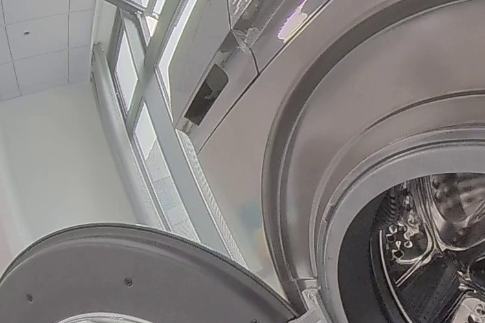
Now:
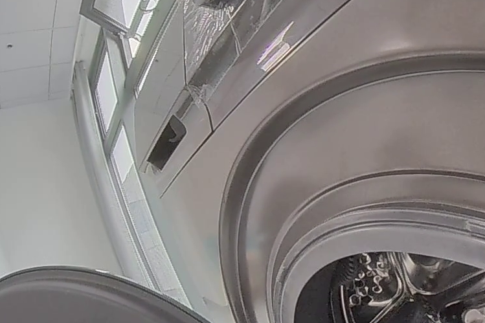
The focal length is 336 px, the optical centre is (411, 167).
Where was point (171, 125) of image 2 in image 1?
[209, 78]
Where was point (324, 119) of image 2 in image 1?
[378, 49]
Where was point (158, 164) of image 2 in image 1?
[196, 119]
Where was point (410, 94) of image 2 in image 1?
[466, 16]
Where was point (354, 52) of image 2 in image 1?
out of view
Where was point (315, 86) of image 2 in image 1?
[370, 15]
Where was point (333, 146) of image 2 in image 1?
[386, 75]
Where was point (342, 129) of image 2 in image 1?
[396, 57]
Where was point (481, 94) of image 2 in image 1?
out of view
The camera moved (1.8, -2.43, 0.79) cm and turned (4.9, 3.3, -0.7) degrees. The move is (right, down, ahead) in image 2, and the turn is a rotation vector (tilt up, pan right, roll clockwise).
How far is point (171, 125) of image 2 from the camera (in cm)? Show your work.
Same point in image 1: (209, 78)
Lens distortion: too large to triangulate
Depth by eye: about 25.1 cm
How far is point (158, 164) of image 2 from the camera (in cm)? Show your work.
Same point in image 1: (196, 119)
Lens distortion: too large to triangulate
Depth by eye: about 31.0 cm
